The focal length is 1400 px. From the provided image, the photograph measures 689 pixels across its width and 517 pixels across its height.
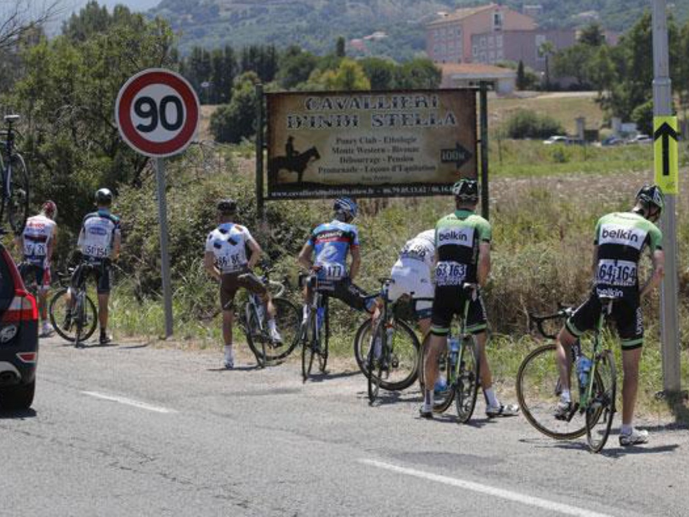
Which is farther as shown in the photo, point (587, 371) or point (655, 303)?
point (655, 303)

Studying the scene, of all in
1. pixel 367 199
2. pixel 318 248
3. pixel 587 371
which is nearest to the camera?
pixel 587 371

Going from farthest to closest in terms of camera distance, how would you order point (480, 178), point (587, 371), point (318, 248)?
point (480, 178) > point (318, 248) > point (587, 371)

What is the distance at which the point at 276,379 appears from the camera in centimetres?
1426

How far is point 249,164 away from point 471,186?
2460cm

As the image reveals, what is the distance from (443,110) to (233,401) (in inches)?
272

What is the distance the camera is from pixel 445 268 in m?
11.3

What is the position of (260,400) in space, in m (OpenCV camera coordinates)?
(-0.77, 1.29, 12.73)

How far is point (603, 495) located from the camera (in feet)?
27.5

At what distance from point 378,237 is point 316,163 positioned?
1.49 m

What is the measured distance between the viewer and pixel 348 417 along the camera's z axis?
38.4 feet

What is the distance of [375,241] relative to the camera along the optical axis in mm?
19238

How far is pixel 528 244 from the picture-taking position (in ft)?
61.1

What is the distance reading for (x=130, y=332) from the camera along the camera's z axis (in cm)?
1873

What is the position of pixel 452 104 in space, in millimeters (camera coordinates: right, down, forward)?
(1415, -2023, 18370)

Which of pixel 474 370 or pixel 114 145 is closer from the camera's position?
pixel 474 370

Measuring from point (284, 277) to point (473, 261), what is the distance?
783 centimetres

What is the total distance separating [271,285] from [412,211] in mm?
4670

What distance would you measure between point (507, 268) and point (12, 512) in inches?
375

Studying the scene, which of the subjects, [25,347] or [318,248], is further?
[318,248]

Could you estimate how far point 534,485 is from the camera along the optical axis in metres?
8.74

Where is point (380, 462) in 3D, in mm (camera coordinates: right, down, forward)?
(245, 1390, 9541)

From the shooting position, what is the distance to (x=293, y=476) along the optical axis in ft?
29.7
